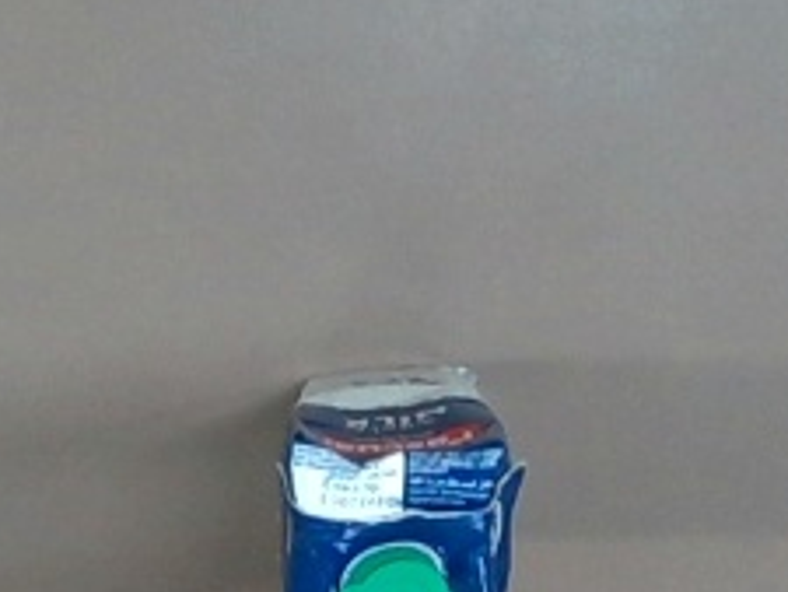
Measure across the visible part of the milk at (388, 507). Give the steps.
Real size ≈ 6.9 cm
Endpoints: (285, 507), (513, 507)
Size in the image = 513 - 285 = 228 px
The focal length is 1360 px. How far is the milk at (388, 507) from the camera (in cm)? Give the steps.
Depth = focal length × real size / size in the image = 1360 × 6.9 / 228 = 41.2 cm
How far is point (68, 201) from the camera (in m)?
0.589
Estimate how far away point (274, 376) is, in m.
0.604
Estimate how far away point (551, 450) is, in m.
0.606
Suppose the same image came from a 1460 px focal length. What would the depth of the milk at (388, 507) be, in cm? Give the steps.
Depth = focal length × real size / size in the image = 1460 × 6.9 / 228 = 44.2 cm
